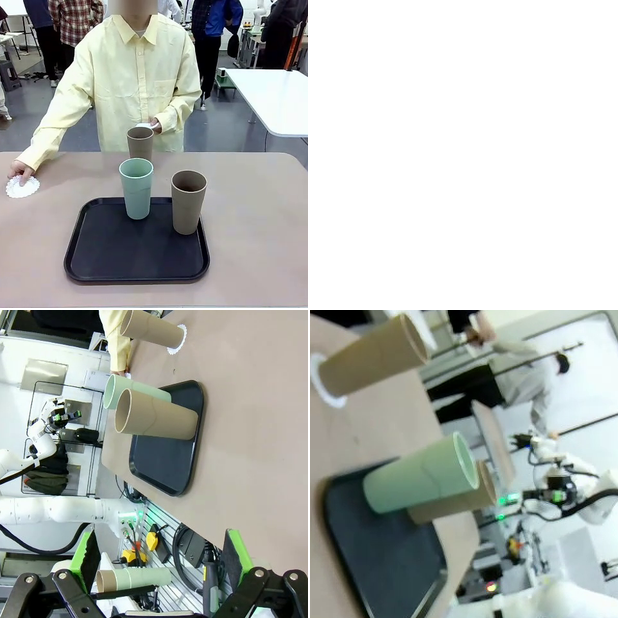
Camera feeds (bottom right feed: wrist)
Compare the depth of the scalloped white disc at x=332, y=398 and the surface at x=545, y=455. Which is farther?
The more distant is the surface at x=545, y=455.
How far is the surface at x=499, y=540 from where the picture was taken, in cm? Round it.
Approximately 239 centimeters.
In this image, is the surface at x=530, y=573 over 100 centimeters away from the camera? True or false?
true
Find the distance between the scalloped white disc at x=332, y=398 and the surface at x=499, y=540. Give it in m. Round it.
Close to 1.96 meters.
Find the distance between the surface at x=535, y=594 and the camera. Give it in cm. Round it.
About 99 centimeters from the camera.
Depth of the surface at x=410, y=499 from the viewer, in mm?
The camera is 544 millimeters from the surface at x=410, y=499.
